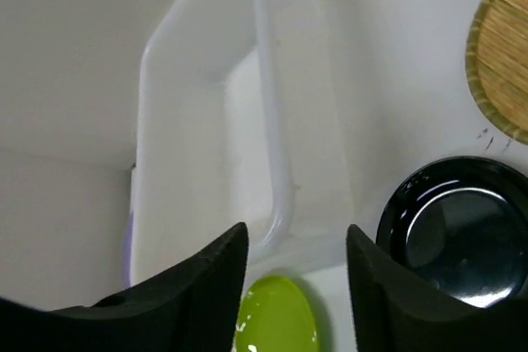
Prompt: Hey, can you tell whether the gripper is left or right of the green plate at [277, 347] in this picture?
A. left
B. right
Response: B

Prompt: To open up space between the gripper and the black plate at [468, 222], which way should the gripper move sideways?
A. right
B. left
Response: B

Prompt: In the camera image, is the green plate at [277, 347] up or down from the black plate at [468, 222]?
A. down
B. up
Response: A

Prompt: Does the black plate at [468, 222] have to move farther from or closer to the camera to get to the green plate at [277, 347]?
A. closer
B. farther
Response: B

